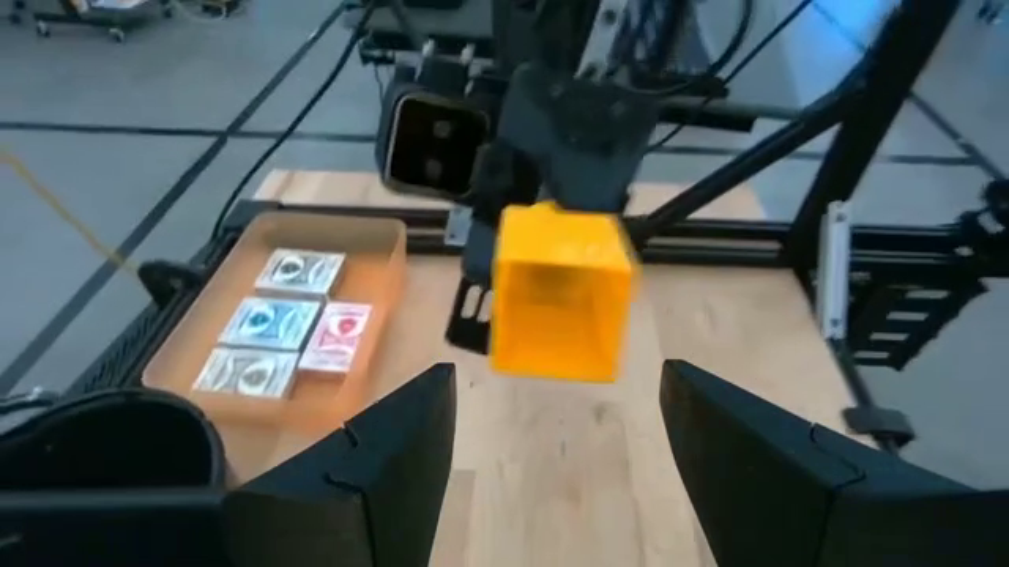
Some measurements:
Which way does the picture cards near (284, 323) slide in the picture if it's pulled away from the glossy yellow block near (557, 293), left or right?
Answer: left
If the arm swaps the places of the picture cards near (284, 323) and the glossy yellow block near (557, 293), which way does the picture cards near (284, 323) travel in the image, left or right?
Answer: right
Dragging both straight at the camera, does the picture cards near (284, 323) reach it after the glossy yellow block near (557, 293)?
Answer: yes
